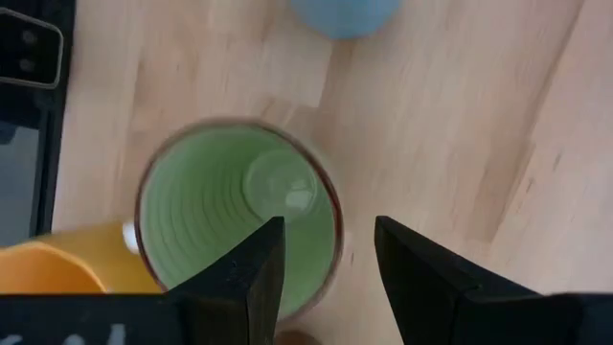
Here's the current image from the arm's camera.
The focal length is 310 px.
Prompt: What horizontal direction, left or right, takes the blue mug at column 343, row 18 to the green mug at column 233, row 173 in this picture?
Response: left

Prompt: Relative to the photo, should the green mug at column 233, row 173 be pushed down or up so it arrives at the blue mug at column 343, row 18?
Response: up

